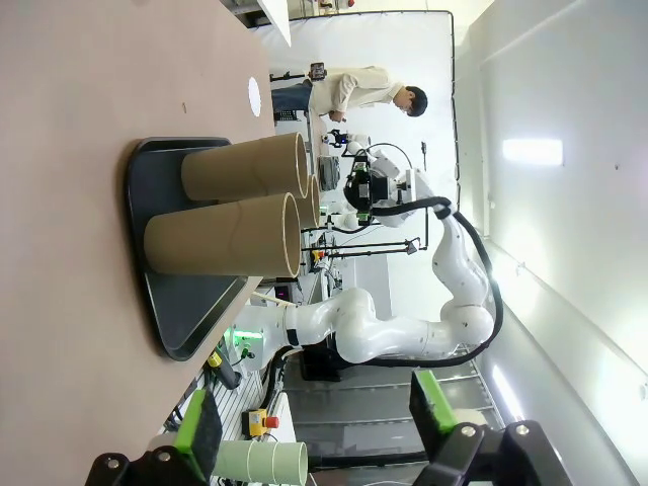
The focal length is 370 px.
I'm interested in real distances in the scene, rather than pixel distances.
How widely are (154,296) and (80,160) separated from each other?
0.169 m

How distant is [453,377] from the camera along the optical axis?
356.9 centimetres

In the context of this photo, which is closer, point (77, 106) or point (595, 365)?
point (77, 106)

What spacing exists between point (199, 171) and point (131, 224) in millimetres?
139

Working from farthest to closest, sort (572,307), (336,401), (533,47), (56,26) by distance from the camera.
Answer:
(336,401) > (533,47) > (572,307) > (56,26)

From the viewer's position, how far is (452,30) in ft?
11.739

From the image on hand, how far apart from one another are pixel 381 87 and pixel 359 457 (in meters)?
2.315

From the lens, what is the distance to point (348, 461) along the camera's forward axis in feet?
2.086

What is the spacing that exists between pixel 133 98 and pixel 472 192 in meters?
4.420

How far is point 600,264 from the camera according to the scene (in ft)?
6.169

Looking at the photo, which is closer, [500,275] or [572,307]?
[572,307]

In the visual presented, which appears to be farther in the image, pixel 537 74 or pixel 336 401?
pixel 336 401

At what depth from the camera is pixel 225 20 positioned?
2.009 ft

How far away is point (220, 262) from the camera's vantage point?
0.352 meters

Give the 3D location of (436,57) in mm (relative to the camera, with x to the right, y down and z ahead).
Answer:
(1371, -2240, 3679)

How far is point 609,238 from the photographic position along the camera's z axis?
1789mm

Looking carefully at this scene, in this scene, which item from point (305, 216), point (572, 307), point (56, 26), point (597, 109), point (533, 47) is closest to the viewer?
point (56, 26)

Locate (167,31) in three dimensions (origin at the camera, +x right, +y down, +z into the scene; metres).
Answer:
(-0.199, -0.290, 0.396)

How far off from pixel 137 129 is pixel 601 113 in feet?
8.420

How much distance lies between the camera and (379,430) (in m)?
2.895

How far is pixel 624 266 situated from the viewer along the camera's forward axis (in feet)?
5.371

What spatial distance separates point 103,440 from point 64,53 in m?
0.334

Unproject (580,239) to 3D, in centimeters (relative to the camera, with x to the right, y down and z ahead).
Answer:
(184.2, -8.4, 211.7)
